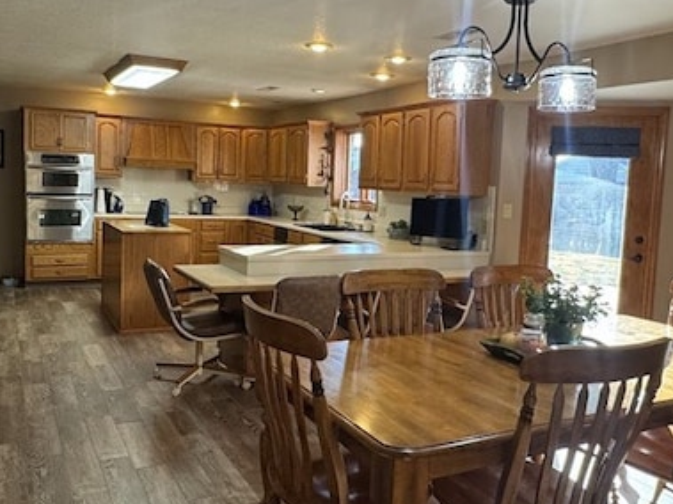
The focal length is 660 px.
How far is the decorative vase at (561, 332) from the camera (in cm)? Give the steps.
Opposite edges: (544, 332), (582, 332)
Physical size ≈ 14.3 cm
Size in the image = 582 - 544 = 38 px
Depth = focal length × physical size / size in the image = 660 × 14.3 / 38 = 248.4 cm
